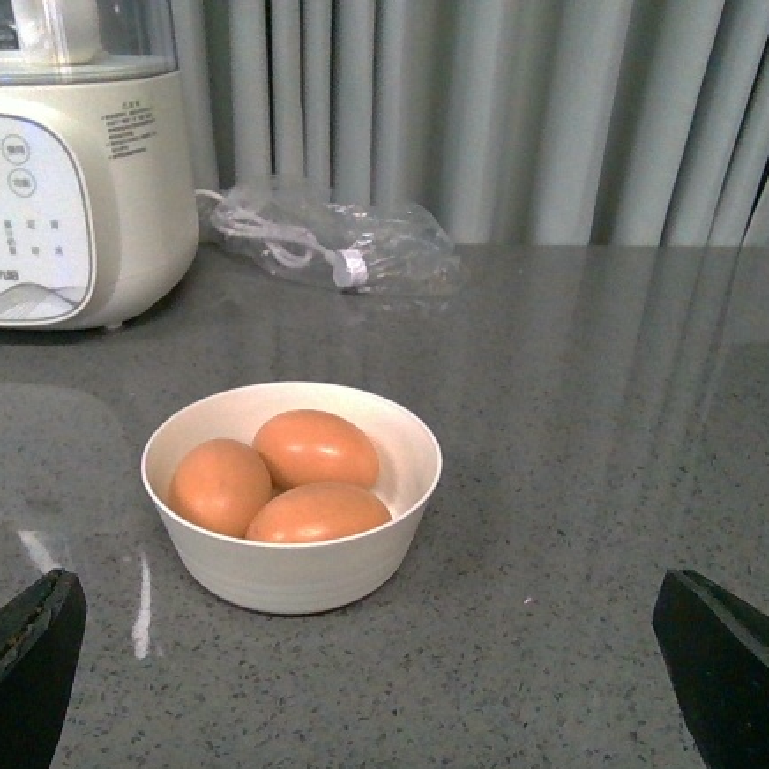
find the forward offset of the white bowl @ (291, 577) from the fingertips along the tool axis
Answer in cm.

10.8 cm

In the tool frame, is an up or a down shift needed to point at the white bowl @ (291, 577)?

down

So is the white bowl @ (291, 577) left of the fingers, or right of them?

left

